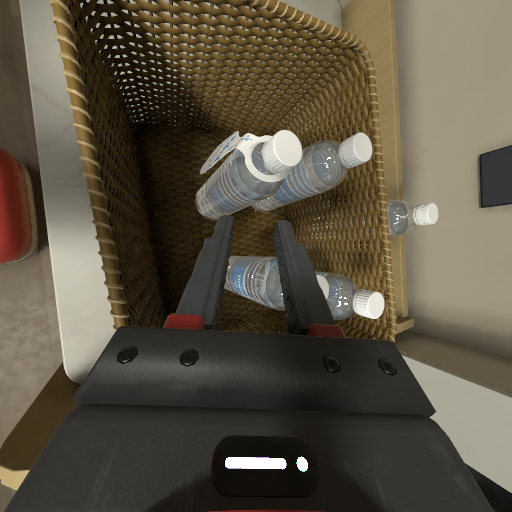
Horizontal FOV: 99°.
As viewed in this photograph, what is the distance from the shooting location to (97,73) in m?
0.204

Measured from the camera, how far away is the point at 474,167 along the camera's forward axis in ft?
1.317

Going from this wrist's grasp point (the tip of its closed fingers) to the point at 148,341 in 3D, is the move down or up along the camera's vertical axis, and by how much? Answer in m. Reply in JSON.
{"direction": "down", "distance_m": 0.044}

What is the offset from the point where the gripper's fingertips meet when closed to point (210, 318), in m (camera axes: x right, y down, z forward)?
(-0.015, 0.044, -0.087)

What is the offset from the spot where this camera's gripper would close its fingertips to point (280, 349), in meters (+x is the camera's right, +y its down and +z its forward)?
(0.008, 0.047, -0.108)

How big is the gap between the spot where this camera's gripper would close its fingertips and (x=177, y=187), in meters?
0.260

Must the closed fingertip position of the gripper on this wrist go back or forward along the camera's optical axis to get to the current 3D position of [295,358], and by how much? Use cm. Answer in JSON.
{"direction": "back", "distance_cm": 10.9}

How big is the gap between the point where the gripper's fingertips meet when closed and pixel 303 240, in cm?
29.0

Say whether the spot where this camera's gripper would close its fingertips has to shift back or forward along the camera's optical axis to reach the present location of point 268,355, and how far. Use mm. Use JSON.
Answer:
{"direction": "back", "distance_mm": 109}

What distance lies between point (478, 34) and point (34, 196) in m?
1.449

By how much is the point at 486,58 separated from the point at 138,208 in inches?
24.67

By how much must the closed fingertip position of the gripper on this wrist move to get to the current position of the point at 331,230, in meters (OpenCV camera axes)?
(0.136, -0.024, 0.222)

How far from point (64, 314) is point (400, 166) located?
0.673 m

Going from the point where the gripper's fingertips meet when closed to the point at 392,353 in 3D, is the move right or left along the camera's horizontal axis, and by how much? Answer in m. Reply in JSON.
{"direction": "right", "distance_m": 0.040}

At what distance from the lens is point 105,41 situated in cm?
21.6

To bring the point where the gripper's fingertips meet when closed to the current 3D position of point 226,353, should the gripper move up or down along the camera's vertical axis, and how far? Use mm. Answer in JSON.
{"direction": "down", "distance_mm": 47}

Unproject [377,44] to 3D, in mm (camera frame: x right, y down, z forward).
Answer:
(271, -472, 485)

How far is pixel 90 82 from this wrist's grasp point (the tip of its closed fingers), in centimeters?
17.6

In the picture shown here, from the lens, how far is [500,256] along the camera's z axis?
1.254 feet

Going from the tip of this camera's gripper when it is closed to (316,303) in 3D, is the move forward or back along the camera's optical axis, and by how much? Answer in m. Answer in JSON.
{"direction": "back", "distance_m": 0.077}
